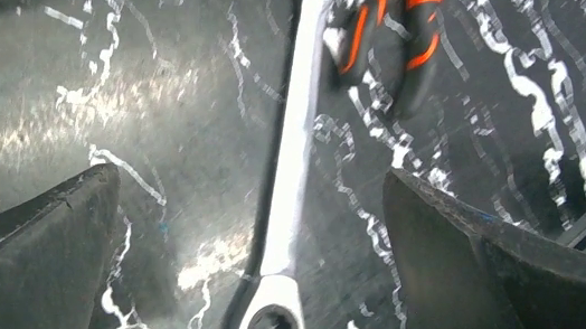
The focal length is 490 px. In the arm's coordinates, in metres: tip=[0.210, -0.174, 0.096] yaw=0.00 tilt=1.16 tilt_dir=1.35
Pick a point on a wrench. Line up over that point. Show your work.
Wrench: at (294, 149)
Going straight down, the gripper lands at: (168, 196)
Gap right in the image ≈ 0.064 m
Gap up in the image ≈ 0.026 m
Image right, in the arm's axes = (cos(yaw), sin(yaw)) = (cos(0.00), sin(0.00)) = (1.000, 0.000)
Image up, in the arm's axes = (-sin(yaw), cos(yaw)) = (0.000, 1.000)
Move = gap right * image right + gap up * image up = 0.064 * (1.000, 0.000) + 0.026 * (0.000, 1.000) = (0.064, 0.026) m
Target = tip + move = (0.210, -0.174) + (0.064, 0.026) = (0.274, -0.148) m
Distance to move = sqrt(0.064^2 + 0.026^2) = 0.069 m
Lined up before moving (within 0.02 m)? 0.069 >= 0.02, so no
